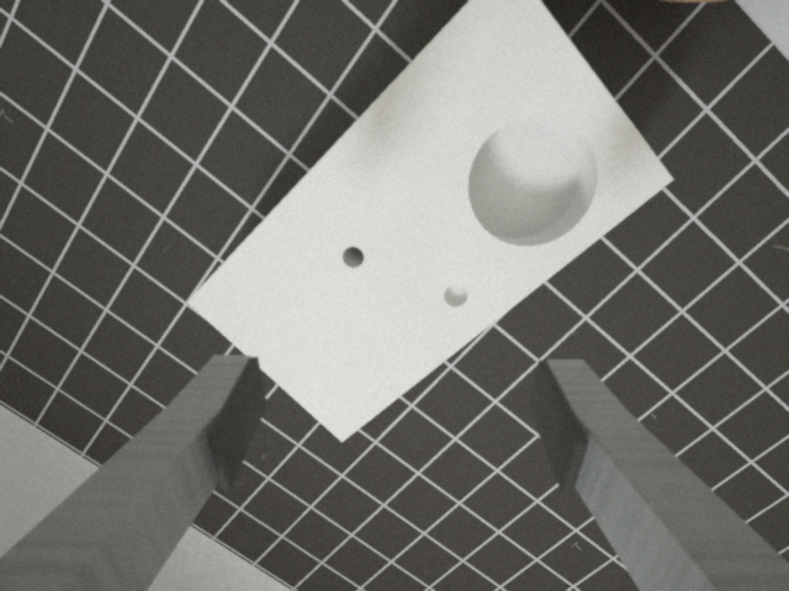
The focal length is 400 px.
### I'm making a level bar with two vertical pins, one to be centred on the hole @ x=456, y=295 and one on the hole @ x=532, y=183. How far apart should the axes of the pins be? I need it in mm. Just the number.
41

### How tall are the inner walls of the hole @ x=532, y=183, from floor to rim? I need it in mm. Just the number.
16

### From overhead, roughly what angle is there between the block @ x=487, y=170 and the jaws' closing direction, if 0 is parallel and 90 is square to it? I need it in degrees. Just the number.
44

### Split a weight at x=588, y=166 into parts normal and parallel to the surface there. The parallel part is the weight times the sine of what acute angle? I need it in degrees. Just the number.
90

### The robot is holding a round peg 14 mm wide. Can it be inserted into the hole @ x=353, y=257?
no

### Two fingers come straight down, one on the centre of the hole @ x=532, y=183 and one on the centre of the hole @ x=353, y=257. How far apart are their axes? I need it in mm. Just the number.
59

